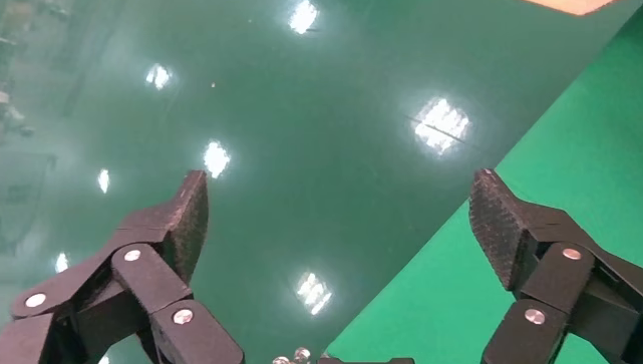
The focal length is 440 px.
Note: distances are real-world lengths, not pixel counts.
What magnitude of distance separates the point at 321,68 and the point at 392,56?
7.9 cm

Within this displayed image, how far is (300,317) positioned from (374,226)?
0.121m

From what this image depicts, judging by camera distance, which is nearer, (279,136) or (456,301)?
(456,301)

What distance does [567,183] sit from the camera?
0.297 m

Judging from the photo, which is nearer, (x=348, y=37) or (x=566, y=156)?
(x=566, y=156)

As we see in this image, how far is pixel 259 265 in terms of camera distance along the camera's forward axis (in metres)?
0.467

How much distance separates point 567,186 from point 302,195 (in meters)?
0.233

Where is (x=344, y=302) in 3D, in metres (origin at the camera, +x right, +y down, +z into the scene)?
(0.021, 0.109, 0.400)

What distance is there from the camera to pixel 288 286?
1.446 ft

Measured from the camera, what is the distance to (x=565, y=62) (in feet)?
0.998

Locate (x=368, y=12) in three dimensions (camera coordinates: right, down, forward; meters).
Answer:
(0.045, -0.162, 0.409)

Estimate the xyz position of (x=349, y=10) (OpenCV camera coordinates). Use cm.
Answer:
(2.7, -16.9, 42.3)

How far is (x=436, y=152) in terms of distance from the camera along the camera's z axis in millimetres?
359

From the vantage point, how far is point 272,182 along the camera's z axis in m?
0.465

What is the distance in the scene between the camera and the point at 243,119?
1.630ft

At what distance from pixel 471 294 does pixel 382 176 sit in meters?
0.121

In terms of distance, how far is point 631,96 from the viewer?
27.7cm

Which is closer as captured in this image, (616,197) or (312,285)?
(616,197)

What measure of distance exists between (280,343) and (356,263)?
12.2cm

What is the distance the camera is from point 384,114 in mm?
391

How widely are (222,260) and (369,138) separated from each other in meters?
0.228
